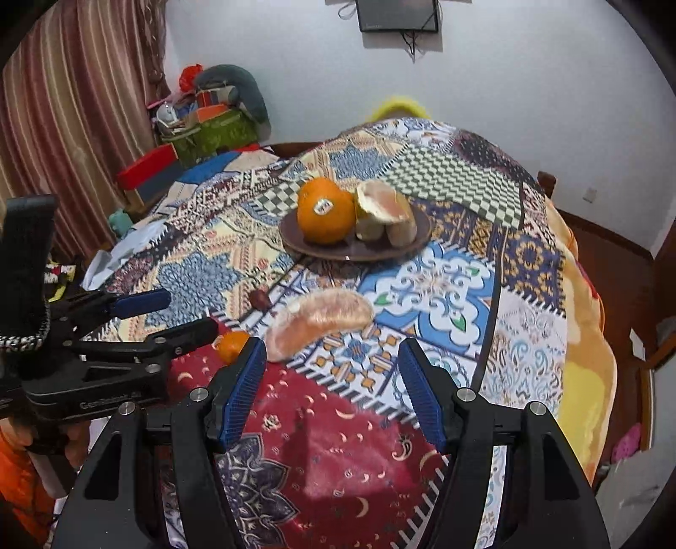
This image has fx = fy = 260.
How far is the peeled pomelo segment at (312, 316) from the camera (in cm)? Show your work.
Real size ≈ 4.1 cm
Edges: (304, 295), (321, 337)
Size in the image = sqrt((321 - 304)^2 + (337 - 295)^2) = 45 px
Distance from the camera = focal length * real size / size in the image = 260 * 4.1 / 45 = 23.7 cm
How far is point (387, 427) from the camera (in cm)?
15.9
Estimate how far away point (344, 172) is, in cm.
47.0
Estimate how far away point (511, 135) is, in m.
0.99
